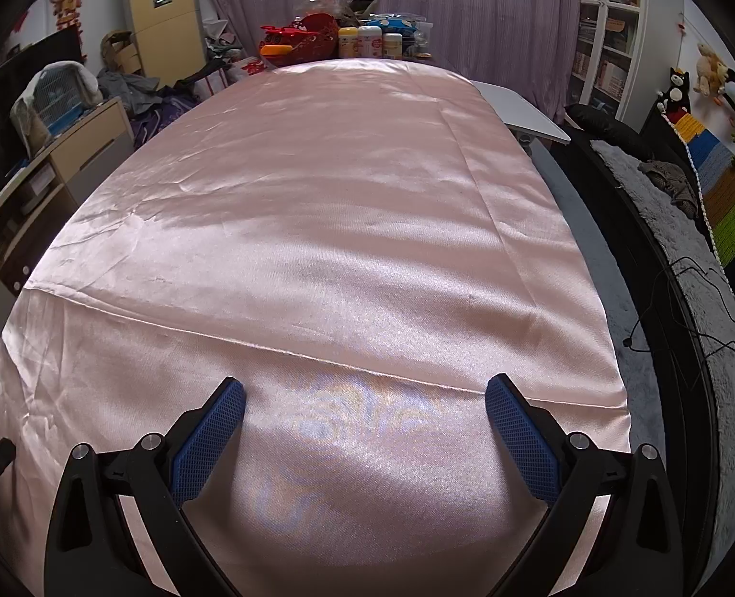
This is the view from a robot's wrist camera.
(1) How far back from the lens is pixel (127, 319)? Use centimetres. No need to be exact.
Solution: About 13 cm
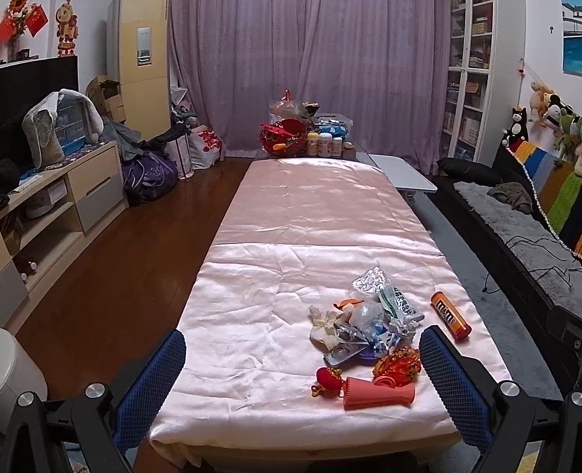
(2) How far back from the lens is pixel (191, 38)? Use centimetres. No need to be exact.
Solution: About 201 cm
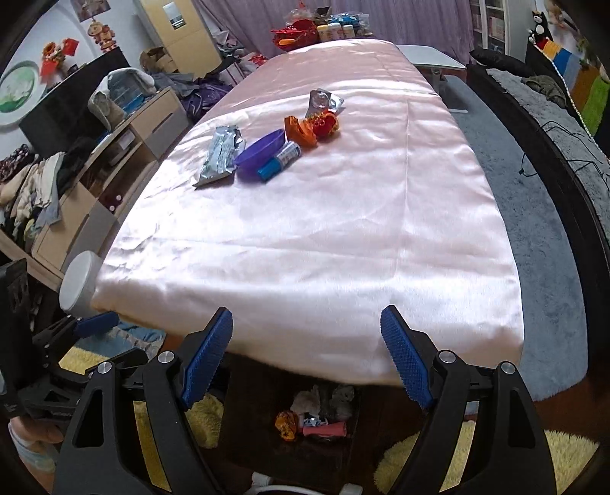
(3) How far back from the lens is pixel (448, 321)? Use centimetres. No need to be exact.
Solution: About 13 cm
